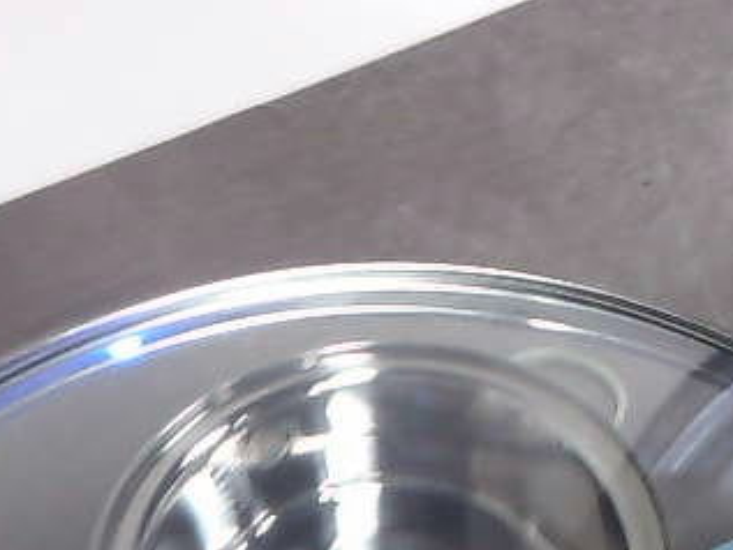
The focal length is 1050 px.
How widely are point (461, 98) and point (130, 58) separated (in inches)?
11.01

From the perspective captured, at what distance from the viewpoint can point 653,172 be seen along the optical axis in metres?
0.840

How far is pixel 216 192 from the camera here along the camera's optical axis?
0.855 metres

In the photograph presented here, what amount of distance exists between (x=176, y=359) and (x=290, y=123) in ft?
2.269

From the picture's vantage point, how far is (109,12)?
0.832m

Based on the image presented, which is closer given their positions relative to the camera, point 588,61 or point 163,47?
point 163,47

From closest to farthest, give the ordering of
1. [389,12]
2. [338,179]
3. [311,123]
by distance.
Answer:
[338,179], [311,123], [389,12]

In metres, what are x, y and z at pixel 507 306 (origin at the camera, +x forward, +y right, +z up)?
(0.253, 0.034, -0.007)

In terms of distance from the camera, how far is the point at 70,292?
2.526ft

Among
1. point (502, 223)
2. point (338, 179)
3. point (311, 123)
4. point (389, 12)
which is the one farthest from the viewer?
point (389, 12)

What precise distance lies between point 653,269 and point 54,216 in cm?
45.9

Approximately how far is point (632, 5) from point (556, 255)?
40.0 centimetres

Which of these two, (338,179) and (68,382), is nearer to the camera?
(68,382)

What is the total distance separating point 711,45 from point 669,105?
0.377 feet

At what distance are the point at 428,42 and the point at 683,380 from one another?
0.817 meters

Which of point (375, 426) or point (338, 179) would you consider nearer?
point (375, 426)

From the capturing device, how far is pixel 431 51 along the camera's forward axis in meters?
1.010

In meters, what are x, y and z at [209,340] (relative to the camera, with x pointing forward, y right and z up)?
(0.255, -0.038, -0.016)

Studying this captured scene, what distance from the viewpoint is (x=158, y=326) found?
10.09 inches

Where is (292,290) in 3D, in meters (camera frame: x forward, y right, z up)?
(0.256, -0.018, -0.004)

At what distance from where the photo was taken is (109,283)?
0.774 meters

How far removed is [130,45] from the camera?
85.9 centimetres

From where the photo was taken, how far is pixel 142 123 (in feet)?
2.965
